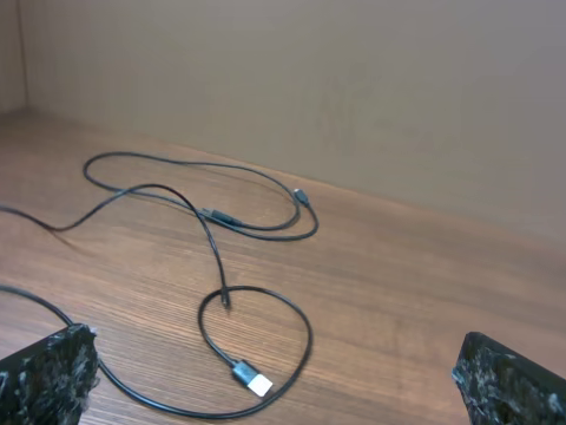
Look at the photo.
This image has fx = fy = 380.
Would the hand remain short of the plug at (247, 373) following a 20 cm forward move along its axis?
no
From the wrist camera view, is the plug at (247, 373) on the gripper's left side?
yes
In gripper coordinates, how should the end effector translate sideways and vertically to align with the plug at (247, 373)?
2.6 cm left, 15.9 cm down
